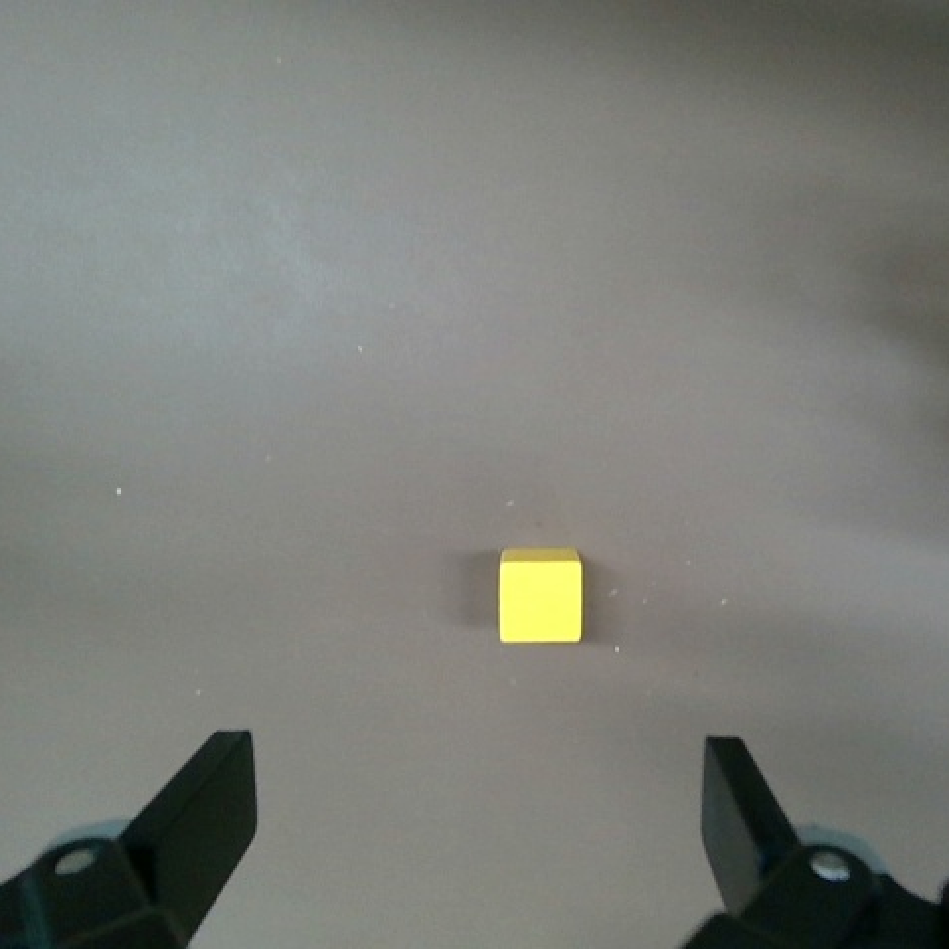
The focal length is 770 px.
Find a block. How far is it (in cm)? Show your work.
Position in the image: (542, 578)
Endpoints: (540, 548), (540, 641)
Size in pixels = 641 − 548 = 93 px
Physical size ≈ 5.7 cm
Depth = focal length × physical size / size in pixels = 770 × 5.7 / 93 = 47.2 cm
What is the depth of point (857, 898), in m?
0.098
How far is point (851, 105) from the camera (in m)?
0.475
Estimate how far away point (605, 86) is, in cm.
47.8
